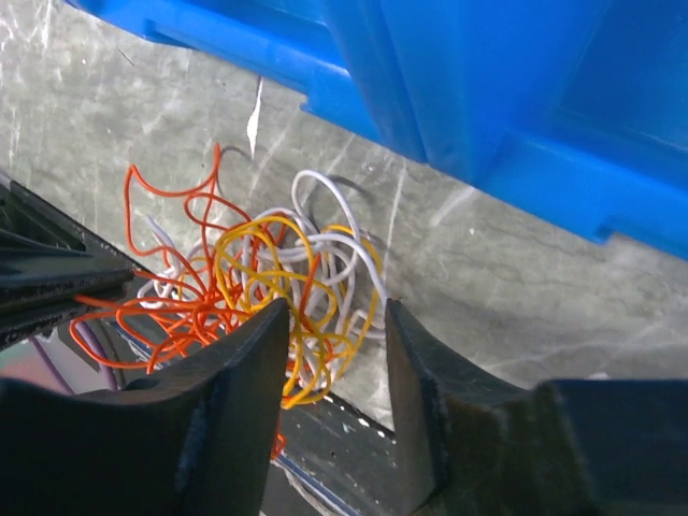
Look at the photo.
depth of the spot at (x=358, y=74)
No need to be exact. approx. 8 centimetres
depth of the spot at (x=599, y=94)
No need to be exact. approx. 12 centimetres
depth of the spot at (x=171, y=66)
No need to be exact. approx. 22 centimetres
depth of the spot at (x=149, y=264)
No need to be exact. approx. 28 centimetres
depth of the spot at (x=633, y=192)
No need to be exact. approx. 8 centimetres
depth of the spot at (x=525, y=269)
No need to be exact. approx. 15 centimetres
